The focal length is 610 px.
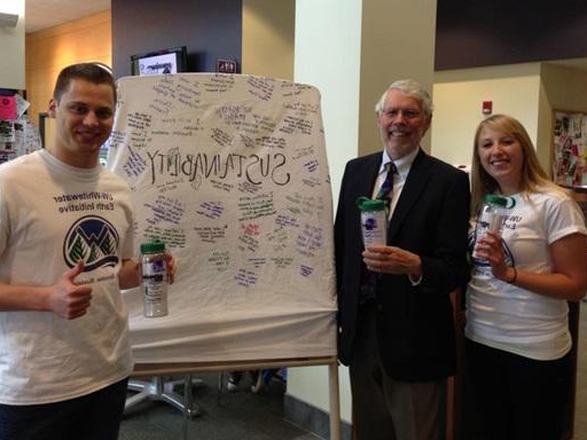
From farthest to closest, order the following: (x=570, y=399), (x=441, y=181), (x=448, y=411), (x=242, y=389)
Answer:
(x=242, y=389) → (x=570, y=399) → (x=448, y=411) → (x=441, y=181)

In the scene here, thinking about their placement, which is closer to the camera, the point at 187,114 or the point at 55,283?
the point at 55,283

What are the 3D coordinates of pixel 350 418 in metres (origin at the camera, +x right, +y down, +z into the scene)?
(0.26, 0.93, 2.82)

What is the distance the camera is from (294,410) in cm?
317

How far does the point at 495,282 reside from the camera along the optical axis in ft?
6.25

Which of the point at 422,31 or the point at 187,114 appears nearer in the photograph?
the point at 187,114

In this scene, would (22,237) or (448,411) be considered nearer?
(22,237)

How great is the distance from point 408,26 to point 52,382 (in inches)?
90.6

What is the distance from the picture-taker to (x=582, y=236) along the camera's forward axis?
6.06 ft

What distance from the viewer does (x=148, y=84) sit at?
196 cm

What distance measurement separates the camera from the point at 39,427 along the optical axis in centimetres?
141

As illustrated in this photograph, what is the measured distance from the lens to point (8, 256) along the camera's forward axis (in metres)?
1.39

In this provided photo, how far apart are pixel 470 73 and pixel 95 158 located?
7055 mm

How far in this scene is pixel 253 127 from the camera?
2.05 metres

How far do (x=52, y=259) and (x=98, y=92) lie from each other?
413mm

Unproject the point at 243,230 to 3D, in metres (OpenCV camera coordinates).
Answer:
(-0.16, 0.04, 2.00)

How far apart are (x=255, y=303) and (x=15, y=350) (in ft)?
2.57

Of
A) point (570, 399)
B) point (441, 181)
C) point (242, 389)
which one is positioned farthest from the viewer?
point (242, 389)

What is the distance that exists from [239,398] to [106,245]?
2192mm

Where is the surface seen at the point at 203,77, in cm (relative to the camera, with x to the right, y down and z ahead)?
(-30, -47, 200)

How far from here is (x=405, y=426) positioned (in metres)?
1.87

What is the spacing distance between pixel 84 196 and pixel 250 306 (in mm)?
701

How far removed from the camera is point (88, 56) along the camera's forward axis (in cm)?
925
